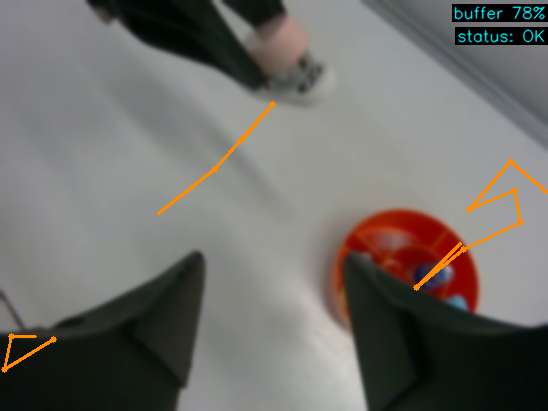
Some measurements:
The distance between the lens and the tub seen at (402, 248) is 33.1cm.
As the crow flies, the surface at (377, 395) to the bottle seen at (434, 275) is 21.6cm.
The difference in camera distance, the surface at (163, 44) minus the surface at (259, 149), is -30.0cm.
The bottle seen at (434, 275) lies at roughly 29.0cm from the camera.
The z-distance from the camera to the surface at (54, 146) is 49.4cm.
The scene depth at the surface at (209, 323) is 42.0cm.
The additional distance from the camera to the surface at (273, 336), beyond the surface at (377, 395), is 31.4cm.
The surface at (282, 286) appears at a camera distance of 43.3cm.
